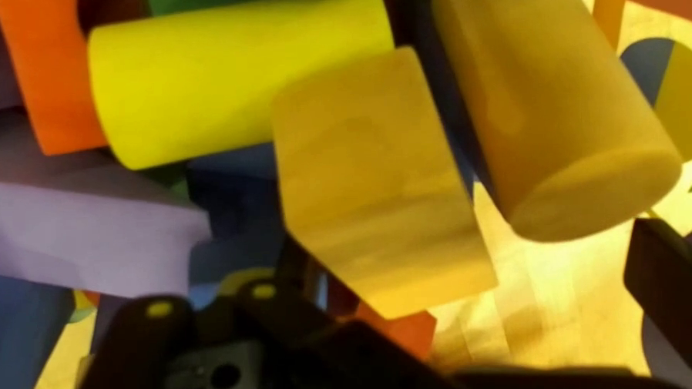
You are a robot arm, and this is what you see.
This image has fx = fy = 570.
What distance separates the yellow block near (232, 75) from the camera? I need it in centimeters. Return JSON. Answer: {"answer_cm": 13.8}
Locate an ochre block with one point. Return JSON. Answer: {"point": [372, 159]}
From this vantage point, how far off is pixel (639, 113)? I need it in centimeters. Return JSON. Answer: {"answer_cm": 11.6}
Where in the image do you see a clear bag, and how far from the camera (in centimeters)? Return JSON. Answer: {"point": null, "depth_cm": null}
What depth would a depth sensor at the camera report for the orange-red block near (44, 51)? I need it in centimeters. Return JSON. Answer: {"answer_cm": 15.9}
